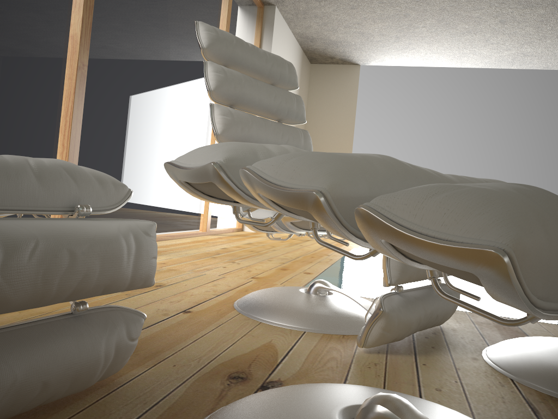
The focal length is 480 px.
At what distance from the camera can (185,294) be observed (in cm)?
171

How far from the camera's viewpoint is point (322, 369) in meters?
1.07

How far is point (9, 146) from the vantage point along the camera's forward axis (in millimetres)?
2066

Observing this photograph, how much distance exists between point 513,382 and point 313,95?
6.40 meters

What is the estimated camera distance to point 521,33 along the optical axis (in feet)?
17.4

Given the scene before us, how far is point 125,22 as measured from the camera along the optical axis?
2806 mm

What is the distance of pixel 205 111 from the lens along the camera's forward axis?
4.03m

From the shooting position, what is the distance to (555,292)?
0.34 meters

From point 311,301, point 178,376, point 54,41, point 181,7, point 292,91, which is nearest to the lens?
point 178,376

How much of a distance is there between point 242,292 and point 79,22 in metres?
1.61

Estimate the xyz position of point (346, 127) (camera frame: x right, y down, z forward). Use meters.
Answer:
(0.99, -0.98, 7.07)

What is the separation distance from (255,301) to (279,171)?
1.14 meters

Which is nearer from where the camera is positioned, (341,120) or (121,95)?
(121,95)

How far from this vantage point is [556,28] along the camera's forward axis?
5098 mm

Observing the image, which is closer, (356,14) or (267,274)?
(267,274)

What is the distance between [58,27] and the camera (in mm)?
2284

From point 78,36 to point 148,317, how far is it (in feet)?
5.50

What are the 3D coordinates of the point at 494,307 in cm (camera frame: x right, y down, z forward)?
(91, 48, 205)

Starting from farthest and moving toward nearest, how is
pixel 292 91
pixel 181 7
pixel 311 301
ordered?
pixel 292 91, pixel 181 7, pixel 311 301

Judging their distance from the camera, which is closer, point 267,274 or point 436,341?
point 436,341

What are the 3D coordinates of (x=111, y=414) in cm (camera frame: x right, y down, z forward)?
(-26, 35, 77)

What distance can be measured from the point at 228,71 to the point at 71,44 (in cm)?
113

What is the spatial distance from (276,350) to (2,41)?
1717 millimetres
